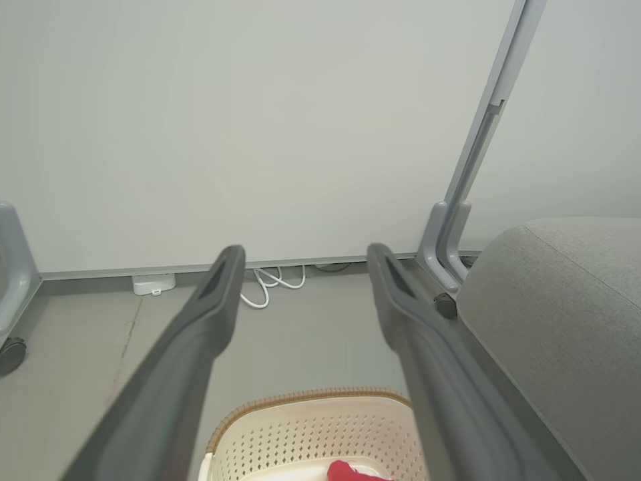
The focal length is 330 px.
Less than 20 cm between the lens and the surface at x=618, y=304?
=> no
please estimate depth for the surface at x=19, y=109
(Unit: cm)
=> 49.4 cm
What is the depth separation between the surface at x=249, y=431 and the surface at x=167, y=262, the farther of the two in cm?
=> 30.0 cm
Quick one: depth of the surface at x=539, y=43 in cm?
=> 67.9 cm
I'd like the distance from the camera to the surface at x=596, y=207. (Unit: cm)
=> 102.1 cm
